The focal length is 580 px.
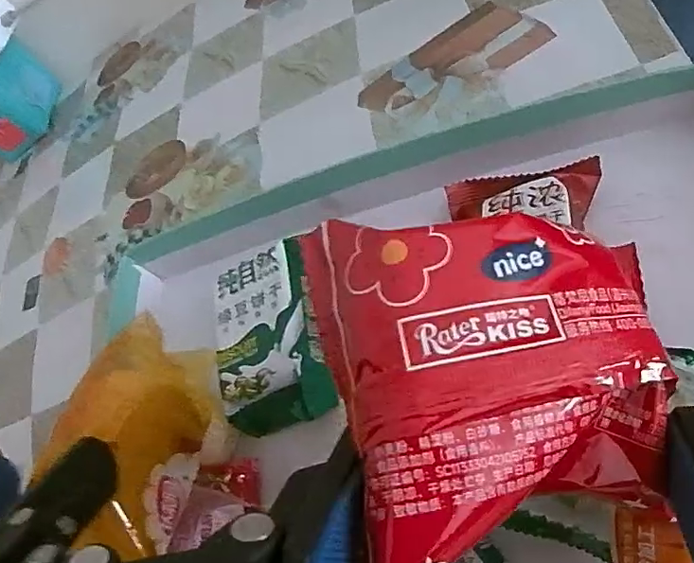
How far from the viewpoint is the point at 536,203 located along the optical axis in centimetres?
19.3

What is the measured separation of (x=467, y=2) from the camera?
11.55 inches

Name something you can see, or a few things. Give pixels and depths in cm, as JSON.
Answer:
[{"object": "red Rater Kiss packet", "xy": [498, 400], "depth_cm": 9.1}]

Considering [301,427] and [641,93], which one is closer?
[641,93]

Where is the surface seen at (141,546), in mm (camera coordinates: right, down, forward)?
(-68, 79, 159)

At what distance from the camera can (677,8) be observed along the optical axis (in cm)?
23.1

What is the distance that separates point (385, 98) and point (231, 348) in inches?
5.77

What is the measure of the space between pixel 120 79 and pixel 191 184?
19.1cm

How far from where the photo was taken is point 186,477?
0.18 meters

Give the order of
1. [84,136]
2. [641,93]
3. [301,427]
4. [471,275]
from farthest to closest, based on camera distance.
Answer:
1. [84,136]
2. [301,427]
3. [641,93]
4. [471,275]

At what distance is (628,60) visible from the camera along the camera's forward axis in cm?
23.2

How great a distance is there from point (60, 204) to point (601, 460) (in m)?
0.42

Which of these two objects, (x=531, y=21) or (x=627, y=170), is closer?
(x=627, y=170)

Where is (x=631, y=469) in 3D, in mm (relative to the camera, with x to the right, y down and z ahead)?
(50, 35, 93)

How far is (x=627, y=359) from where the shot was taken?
93 millimetres

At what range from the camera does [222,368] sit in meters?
0.23

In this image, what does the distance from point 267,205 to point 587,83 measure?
0.510 ft

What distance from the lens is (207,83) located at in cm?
37.4
